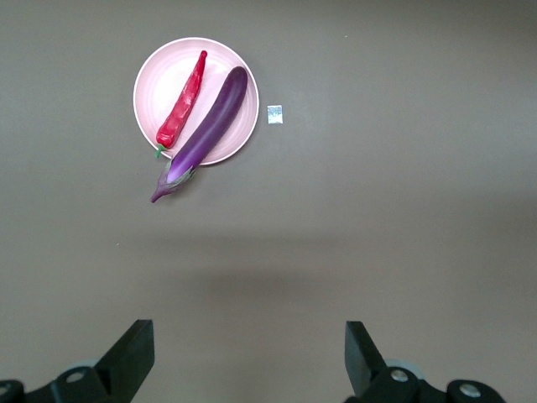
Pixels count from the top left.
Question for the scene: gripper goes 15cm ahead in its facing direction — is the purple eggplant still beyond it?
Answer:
Yep
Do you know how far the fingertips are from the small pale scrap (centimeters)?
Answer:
43.9cm
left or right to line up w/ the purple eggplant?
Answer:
Left
